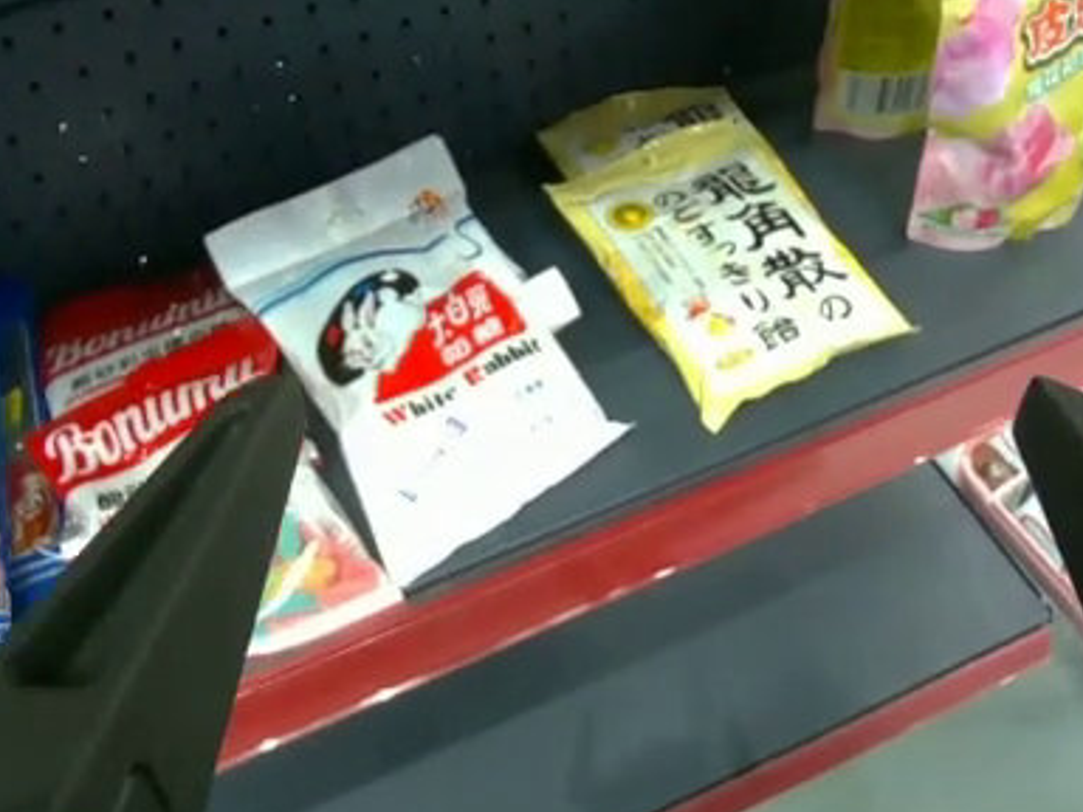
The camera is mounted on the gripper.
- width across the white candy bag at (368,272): 120 millimeters
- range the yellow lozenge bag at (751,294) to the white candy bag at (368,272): 206 millimeters
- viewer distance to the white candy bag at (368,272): 491 millimeters
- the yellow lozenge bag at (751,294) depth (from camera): 504 millimeters
